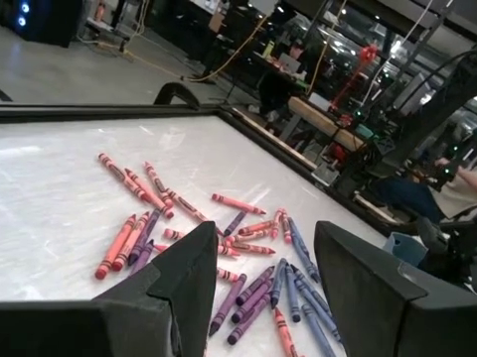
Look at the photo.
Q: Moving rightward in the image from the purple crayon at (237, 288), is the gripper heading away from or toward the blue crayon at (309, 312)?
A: Toward
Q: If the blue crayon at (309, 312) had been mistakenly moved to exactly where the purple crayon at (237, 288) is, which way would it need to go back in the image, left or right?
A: Right
